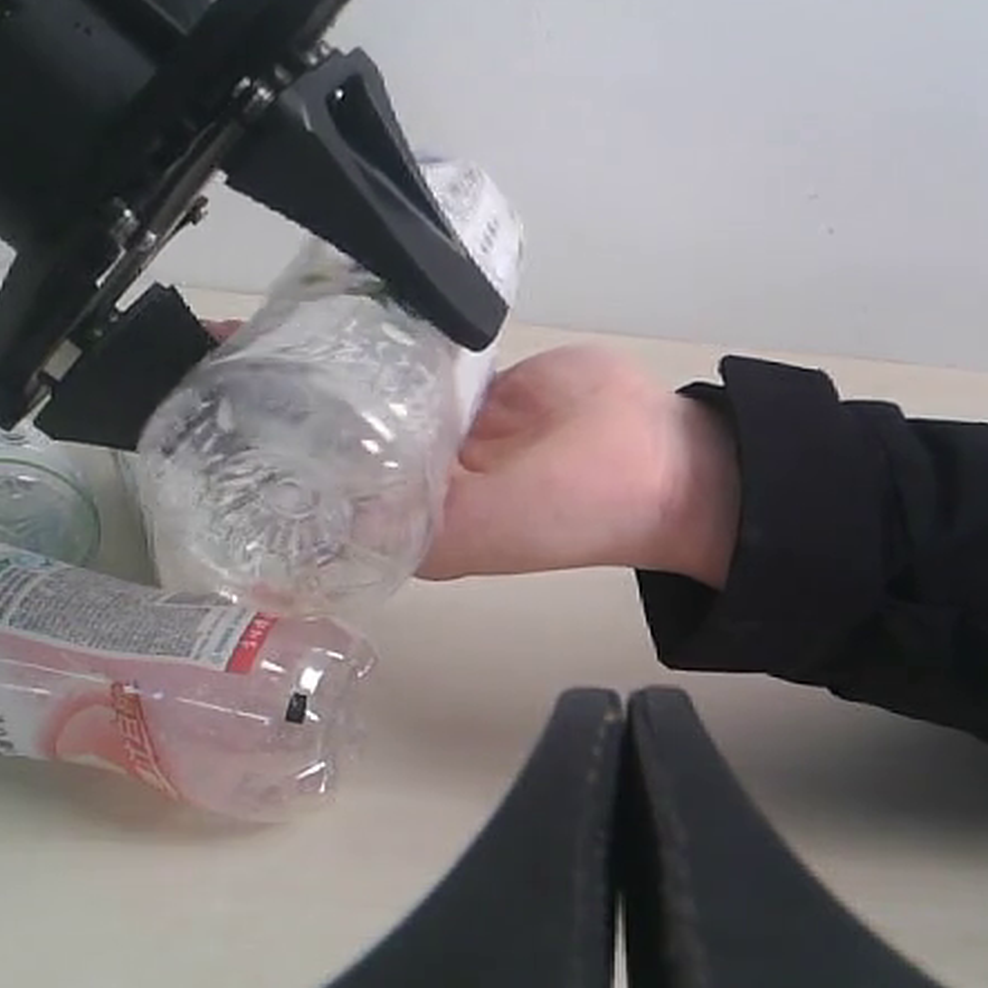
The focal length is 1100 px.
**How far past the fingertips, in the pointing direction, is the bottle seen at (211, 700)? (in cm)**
14.8 cm

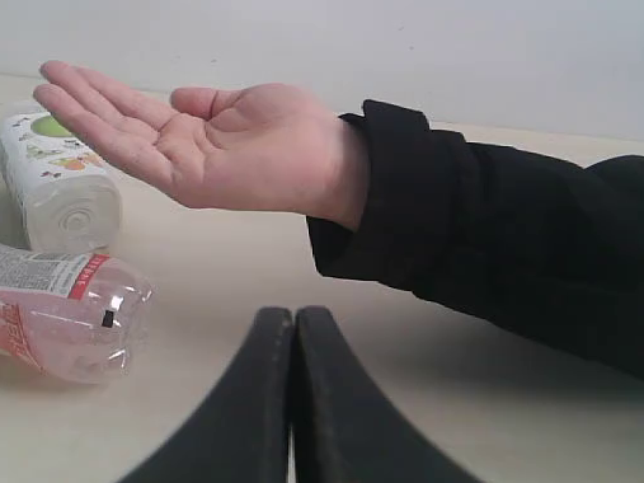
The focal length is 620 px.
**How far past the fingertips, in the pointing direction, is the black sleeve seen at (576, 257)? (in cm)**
14.8 cm

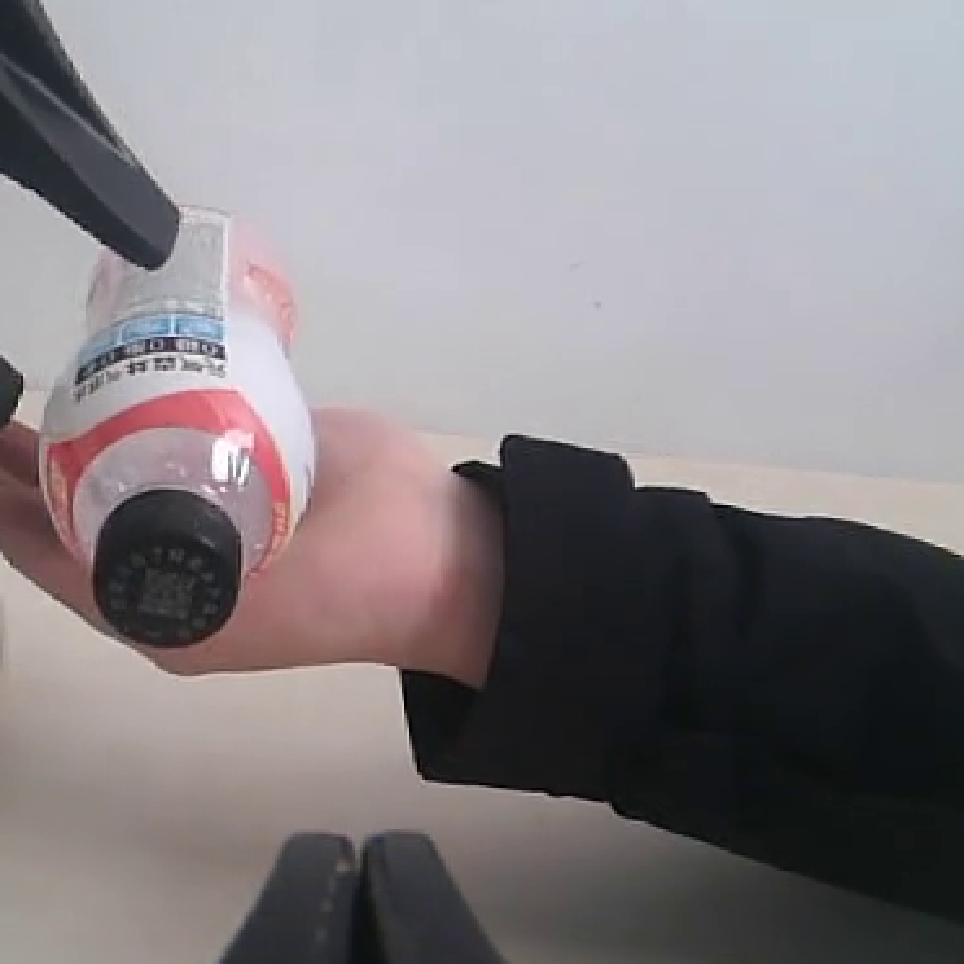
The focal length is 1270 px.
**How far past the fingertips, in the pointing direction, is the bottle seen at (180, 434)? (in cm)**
12.4 cm

